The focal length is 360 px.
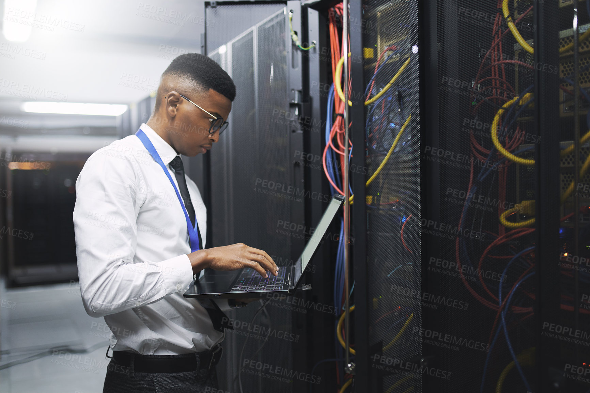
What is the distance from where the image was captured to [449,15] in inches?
38.9

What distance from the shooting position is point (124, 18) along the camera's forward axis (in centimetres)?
314

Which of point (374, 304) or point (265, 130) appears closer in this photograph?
point (374, 304)

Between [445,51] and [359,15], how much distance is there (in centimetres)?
28

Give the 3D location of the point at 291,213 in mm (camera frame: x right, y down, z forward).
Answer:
(-18, 76, 1625)

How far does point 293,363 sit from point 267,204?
72cm

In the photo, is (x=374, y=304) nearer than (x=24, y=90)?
Yes

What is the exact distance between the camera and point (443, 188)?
1.02m

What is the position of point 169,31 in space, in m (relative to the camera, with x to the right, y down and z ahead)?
(-1.19, -1.57, 3.40)

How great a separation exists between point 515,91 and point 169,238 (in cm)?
102

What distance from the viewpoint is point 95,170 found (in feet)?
3.09

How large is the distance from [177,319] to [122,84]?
312 cm

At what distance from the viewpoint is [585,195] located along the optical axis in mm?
749

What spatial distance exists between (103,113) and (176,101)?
282 centimetres

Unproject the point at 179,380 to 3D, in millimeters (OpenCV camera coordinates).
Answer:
(-337, 538, 1045)

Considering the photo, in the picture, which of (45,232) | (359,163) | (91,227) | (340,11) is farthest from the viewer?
(45,232)

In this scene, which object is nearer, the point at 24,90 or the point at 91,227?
the point at 91,227

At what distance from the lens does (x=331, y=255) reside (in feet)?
5.23

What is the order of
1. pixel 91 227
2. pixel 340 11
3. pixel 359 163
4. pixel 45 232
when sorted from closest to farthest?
pixel 91 227 → pixel 359 163 → pixel 340 11 → pixel 45 232

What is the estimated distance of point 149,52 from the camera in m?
3.60

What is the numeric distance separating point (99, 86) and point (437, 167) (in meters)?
3.42

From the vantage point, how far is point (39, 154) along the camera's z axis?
3.53 meters

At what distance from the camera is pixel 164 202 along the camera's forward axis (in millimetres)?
1082
